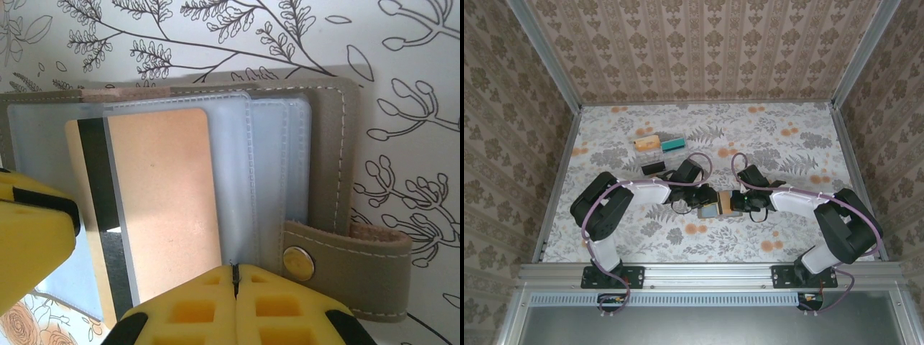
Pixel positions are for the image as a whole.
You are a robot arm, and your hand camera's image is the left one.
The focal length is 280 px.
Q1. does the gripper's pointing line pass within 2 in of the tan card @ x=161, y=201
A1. yep

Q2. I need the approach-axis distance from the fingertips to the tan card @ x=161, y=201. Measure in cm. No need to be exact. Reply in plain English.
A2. The axial distance from the jaws to the tan card @ x=161, y=201 is 1 cm.

